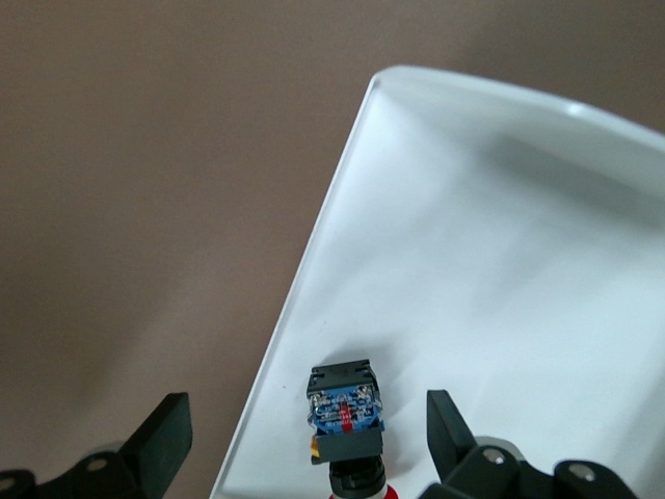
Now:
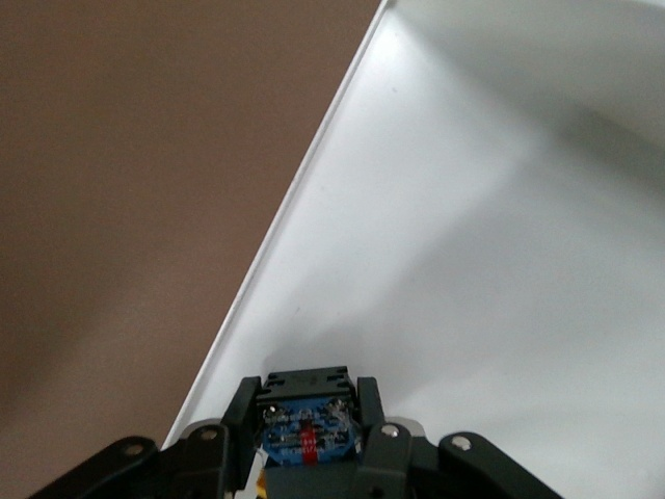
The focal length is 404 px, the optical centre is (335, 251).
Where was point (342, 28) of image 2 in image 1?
[342, 57]
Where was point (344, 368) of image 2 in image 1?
[367, 361]
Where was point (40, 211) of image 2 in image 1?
[104, 241]
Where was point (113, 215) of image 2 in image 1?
[164, 239]
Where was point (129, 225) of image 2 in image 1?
[178, 245]
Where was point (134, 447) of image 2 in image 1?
on the gripper
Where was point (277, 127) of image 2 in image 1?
[294, 151]
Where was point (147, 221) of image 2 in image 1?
[192, 241]
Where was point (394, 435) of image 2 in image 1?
on the gripper
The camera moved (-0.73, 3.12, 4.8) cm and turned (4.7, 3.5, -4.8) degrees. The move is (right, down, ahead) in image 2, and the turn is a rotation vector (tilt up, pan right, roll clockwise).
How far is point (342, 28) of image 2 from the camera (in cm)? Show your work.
In image 1: (342, 57)
Lens distortion: small
With the camera's turn undone = (342, 57) rotated by (-4.7, -3.5, 4.8) degrees = (332, 97)
Parallax in y = 97 − 28 = 69 px
Pixels from centre = 97 − 251 = -154 px
Depth = (focal length × move down − pixels from centre × move ahead) ÷ parallax = (404 × 3.12 − (-154) × 4.8) ÷ 69 = (1260.48 − (-739.2)) ÷ 69 = 1999.68 ÷ 69 = 29.0 cm
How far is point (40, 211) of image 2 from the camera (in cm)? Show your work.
In image 1: (104, 241)
Lens distortion: small
With the camera's turn undone = (104, 241) rotated by (-4.7, -3.5, 4.8) degrees = (71, 253)
Parallax in y = 253 − 211 = 42 px
Pixels from centre = 253 − 251 = 2 px
Depth = (focal length × move down − pixels from centre × move ahead) ÷ parallax = (404 × 3.12 − 2 × 4.8) ÷ 42 = (1260.48 − 9.6) ÷ 42 = 1250.88 ÷ 42 = 29.8 cm
